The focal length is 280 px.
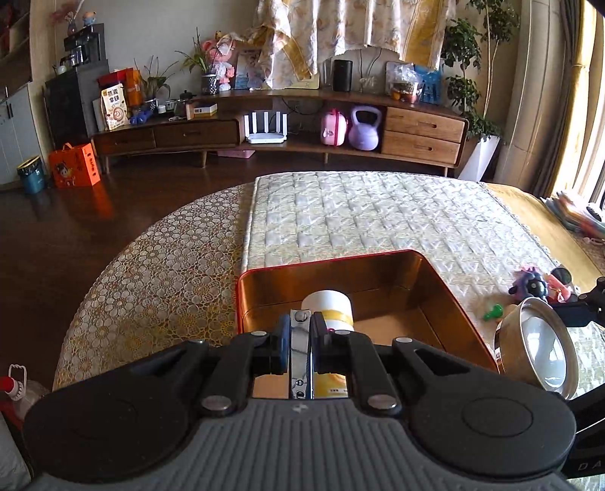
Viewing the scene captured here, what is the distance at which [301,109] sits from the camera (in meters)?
1.715

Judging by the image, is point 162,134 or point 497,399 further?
point 162,134

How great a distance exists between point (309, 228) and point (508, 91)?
6.259 feet

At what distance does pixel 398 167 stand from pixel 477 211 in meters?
1.273

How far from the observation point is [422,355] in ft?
0.273

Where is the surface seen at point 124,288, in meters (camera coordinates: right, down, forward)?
(-0.218, 0.046, 0.304)

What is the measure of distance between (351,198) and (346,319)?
11.24 inches

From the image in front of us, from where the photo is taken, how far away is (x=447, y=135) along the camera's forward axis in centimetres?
140.5

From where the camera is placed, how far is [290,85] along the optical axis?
5.014 ft

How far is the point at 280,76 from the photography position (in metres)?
1.492

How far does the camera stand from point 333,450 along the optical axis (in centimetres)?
4.5

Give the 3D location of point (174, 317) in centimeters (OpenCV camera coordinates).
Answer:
(-13.4, 7.1, 27.8)

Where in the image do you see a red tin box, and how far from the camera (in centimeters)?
(333, 264), 25.6 centimeters

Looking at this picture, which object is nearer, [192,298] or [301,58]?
[192,298]

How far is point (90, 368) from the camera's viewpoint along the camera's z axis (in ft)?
0.706

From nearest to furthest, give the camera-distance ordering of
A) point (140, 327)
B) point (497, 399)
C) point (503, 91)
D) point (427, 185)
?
point (497, 399)
point (140, 327)
point (427, 185)
point (503, 91)

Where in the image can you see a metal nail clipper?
(301,355)

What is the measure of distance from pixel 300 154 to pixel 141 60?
1.417 meters

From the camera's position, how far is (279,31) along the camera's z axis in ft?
4.052
